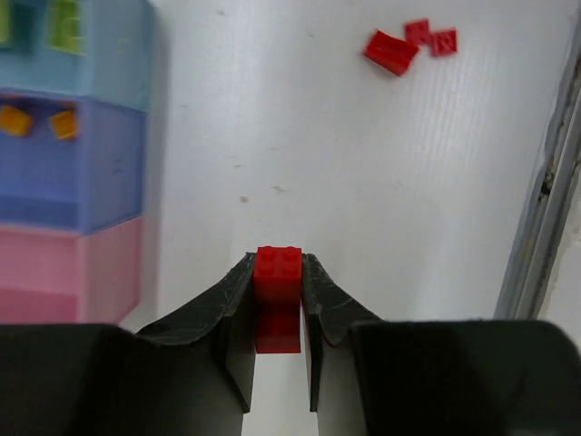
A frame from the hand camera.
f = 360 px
Can you measure the table @ (363, 181) to the point at (560, 160), in meters?
=> 0.145 meters.
i need the depth for the table @ (363, 181)
In meters, please.
=> 0.262 meters.
Work out how far the lime-green lego @ (65, 23) is from the camera's viewpoint. In meters, please.
=> 0.223 meters.
I'd like to know the distance between the lime-green lego @ (65, 23) and the point at (487, 240). In meters, please.
=> 0.327 meters.
